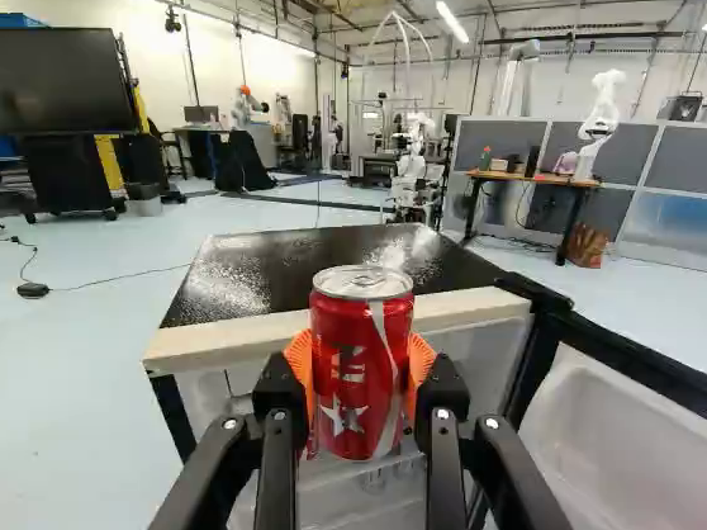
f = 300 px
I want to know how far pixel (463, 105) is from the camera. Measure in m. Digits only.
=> 7.240
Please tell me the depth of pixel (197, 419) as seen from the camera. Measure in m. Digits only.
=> 0.332
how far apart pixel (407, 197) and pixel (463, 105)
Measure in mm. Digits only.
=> 5508
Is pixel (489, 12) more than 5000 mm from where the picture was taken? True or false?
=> true
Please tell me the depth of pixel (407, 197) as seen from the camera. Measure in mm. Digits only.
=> 3065
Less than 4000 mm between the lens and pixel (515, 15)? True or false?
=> false
